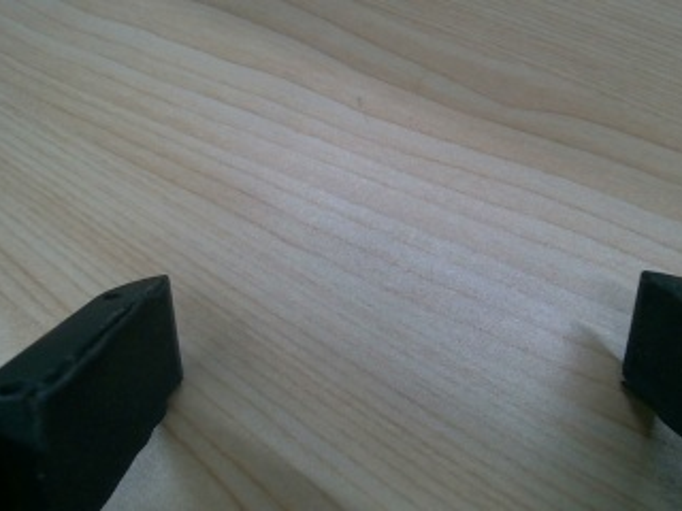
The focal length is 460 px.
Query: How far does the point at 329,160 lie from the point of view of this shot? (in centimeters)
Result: Depth: 12.5 centimeters.
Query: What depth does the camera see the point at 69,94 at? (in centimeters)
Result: Approximately 14.0 centimeters.
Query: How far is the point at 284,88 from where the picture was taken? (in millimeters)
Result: Its depth is about 138 millimeters.
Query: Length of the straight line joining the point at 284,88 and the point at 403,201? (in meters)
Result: It comes to 0.052 meters.
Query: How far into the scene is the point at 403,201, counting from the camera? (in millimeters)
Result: 118 millimeters, roughly.
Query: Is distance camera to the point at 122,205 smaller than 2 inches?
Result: No
